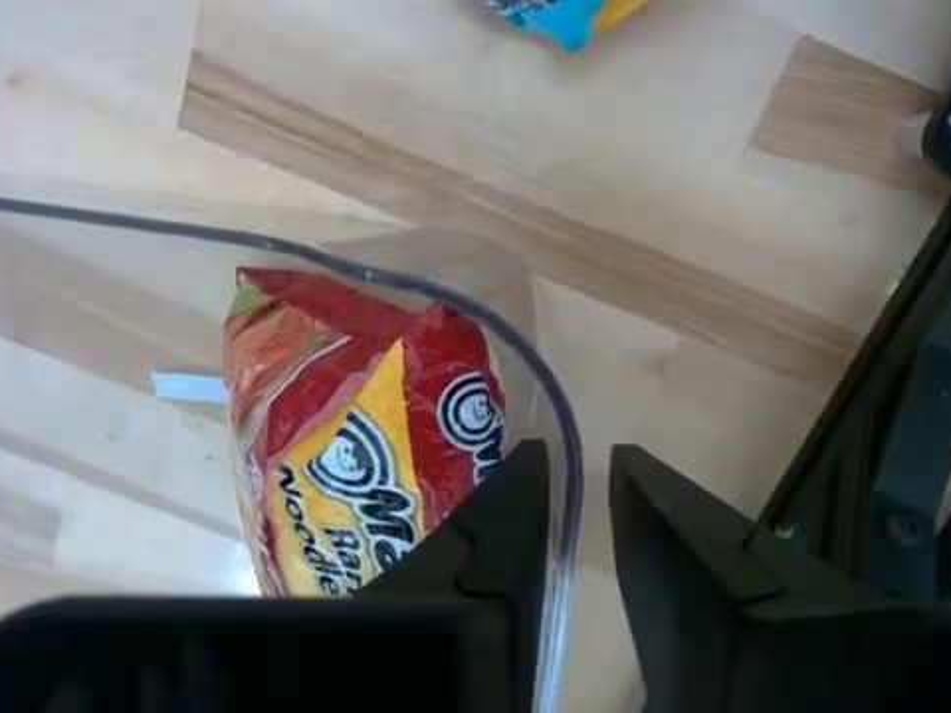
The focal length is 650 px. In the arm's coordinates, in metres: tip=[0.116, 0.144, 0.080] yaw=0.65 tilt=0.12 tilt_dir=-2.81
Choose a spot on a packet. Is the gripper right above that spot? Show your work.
Packet: at (365, 405)
Going straight down, the gripper lands at: (590, 323)
Offset right in the image ≈ -0.043 m
Offset up in the image ≈ 0.005 m (measured in the arm's xy plane; from this camera angle, the point appears below the landing spot)
Image right, in the arm's axes = (cos(yaw), sin(yaw)) = (cos(0.65), sin(0.65)) = (0.796, 0.605)
Image up, in the arm's axes = (-sin(yaw), cos(yaw)) = (-0.605, 0.796)
Move = offset right * image right + offset up * image up = -0.043 * (0.796, 0.605) + 0.005 * (-0.605, 0.796) = (-0.037, -0.022) m
Target = tip + move = (0.116, 0.144) + (-0.037, -0.022) = (0.079, 0.122) m
Length of the move = sqrt((-0.037)^2 + (-0.022)^2) = 0.043 m
Lined up (within 0.02 m)? 0.043 >= 0.02, so no
